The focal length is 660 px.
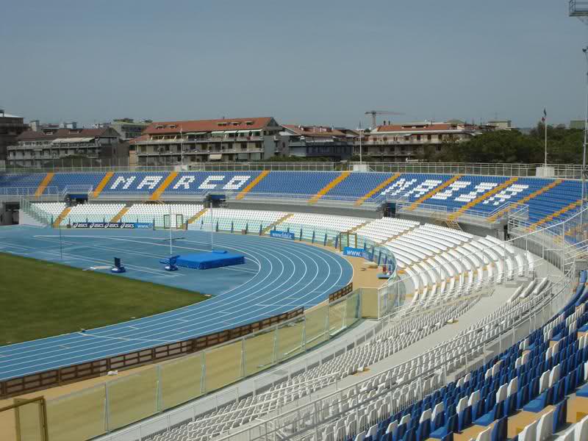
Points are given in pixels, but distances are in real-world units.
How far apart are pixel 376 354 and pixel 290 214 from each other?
40.4 meters

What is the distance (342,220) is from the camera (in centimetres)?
5362

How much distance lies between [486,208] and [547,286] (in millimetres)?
21638

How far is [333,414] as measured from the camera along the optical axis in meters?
12.1

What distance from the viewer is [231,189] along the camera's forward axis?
6481 cm

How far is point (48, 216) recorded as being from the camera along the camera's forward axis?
63.5m

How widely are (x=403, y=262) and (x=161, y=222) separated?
2947 cm

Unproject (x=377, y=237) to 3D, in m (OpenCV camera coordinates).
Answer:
(5.92, 1.17, 46.56)

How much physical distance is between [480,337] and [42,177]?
2521 inches

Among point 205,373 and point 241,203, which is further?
point 241,203

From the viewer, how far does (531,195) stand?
137 ft

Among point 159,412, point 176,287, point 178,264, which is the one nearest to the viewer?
point 159,412

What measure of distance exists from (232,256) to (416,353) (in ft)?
84.2

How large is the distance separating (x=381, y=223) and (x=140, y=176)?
31.8m

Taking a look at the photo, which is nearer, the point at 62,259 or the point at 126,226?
the point at 62,259

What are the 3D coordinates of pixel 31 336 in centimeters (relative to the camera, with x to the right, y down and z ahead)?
(-1023, 452, 2564)

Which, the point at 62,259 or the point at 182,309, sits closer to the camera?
the point at 182,309

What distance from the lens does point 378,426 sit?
10.2m

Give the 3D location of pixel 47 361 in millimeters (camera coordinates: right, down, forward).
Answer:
(-8568, 4890, 22812)

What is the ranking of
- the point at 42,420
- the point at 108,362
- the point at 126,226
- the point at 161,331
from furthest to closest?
1. the point at 126,226
2. the point at 161,331
3. the point at 108,362
4. the point at 42,420

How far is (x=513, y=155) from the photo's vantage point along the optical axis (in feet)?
222

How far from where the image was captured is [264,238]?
5303 centimetres

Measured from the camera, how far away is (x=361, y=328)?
25266mm
